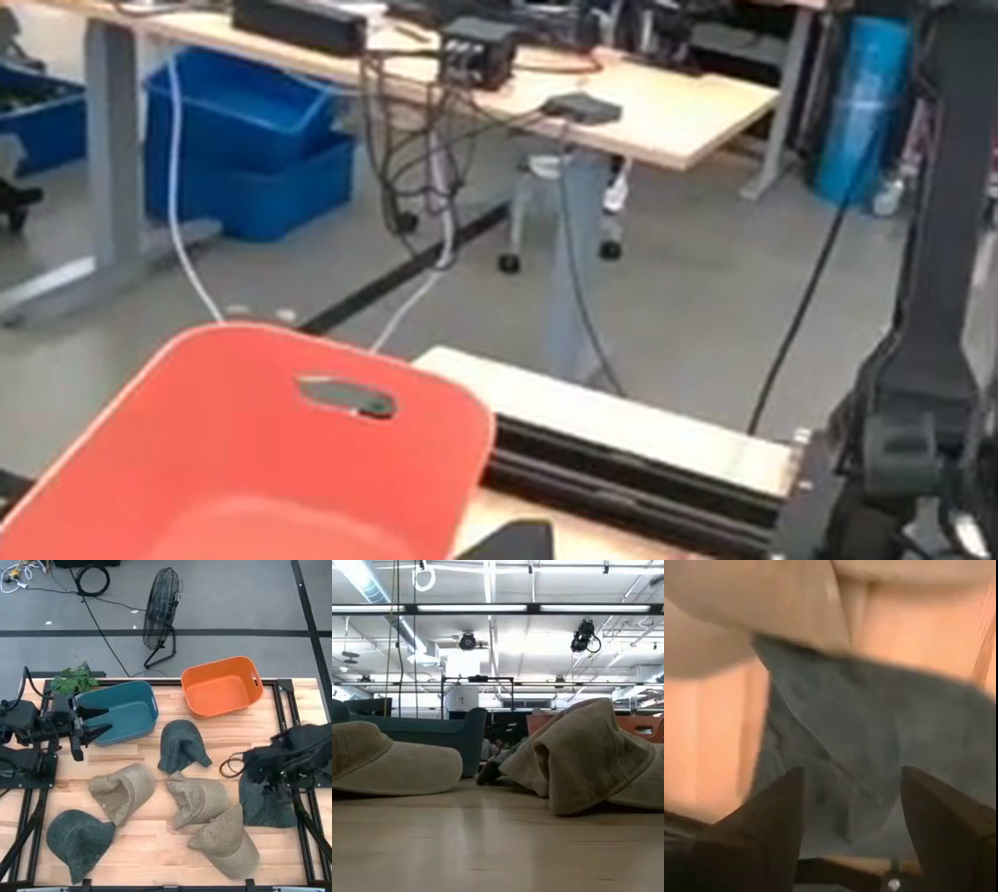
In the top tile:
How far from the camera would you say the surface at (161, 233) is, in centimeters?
345.0cm, roughly.
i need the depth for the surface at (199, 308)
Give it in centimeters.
Its depth is about 312.7cm.
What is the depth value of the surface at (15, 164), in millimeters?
3504mm or so.
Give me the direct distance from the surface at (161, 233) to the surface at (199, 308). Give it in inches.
Estimated: 16.5in.
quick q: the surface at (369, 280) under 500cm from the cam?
Yep
